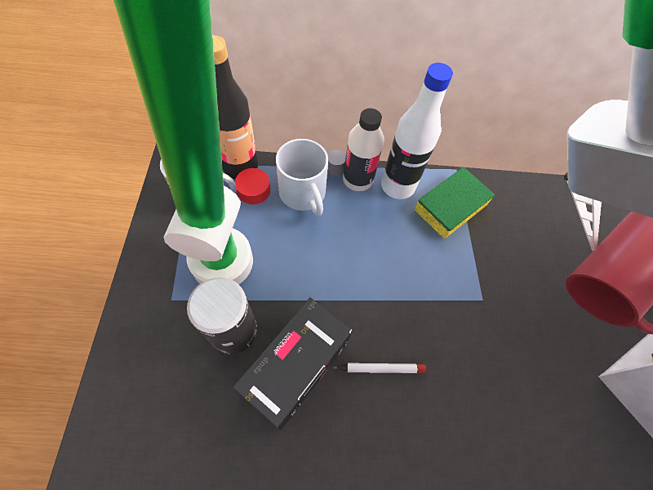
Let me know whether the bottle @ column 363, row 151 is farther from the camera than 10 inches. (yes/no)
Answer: Yes.
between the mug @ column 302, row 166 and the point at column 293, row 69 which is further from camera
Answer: point at column 293, row 69
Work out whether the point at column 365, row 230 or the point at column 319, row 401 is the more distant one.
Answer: point at column 365, row 230
